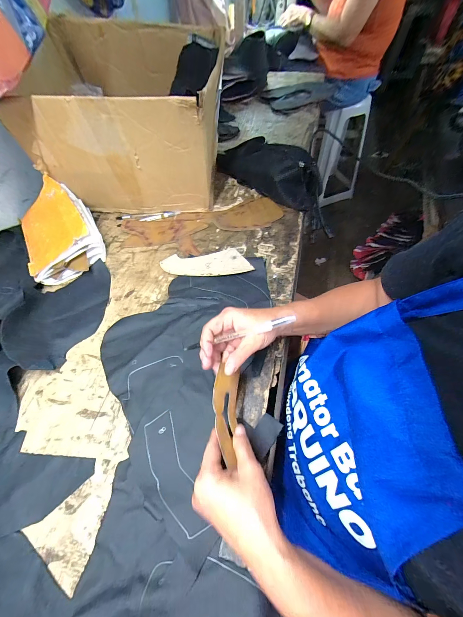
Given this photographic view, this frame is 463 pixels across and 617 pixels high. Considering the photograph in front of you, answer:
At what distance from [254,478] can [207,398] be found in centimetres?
14.3

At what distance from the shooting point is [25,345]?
383mm

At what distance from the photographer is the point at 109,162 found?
18.69 inches

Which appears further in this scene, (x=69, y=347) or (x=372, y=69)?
(x=372, y=69)

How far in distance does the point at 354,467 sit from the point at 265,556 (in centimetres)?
12.1

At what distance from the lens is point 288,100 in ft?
2.824

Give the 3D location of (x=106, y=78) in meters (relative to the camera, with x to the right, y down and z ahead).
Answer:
(-0.328, -0.602, 0.637)

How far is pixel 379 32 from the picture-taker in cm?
104.3

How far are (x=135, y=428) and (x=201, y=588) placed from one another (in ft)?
0.603

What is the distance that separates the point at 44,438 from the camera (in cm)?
34.5

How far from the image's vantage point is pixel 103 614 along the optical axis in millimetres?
245

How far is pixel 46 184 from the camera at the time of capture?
525 mm

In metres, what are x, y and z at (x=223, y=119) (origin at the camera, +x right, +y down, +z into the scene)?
(-0.028, -0.645, 0.830)

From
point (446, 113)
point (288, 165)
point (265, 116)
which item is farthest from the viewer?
point (446, 113)

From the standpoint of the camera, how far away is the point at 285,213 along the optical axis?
22.68 inches

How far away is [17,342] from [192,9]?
128.6 centimetres

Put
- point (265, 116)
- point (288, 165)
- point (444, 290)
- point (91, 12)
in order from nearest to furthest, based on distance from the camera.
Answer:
point (444, 290)
point (288, 165)
point (91, 12)
point (265, 116)

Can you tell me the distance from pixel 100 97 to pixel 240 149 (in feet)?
1.225

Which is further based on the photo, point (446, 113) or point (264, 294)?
point (446, 113)

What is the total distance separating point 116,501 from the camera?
300mm

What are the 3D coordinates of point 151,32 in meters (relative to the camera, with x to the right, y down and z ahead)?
(-0.174, -0.600, 0.529)

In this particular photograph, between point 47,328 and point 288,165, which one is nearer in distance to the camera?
point 47,328

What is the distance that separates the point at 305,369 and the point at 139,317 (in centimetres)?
29.8
